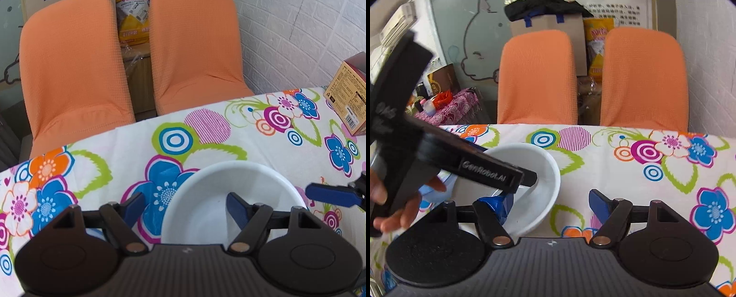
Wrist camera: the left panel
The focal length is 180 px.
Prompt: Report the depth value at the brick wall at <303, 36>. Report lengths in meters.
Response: ~0.440m

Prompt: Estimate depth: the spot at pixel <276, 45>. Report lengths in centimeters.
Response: ~57.6cm

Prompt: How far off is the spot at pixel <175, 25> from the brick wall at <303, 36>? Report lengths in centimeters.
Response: ~46.4cm

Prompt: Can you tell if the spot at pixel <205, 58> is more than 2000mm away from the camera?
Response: No

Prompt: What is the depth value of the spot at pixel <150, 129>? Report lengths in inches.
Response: ~8.1in

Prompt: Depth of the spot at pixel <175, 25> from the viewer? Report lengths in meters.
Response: ~0.489m

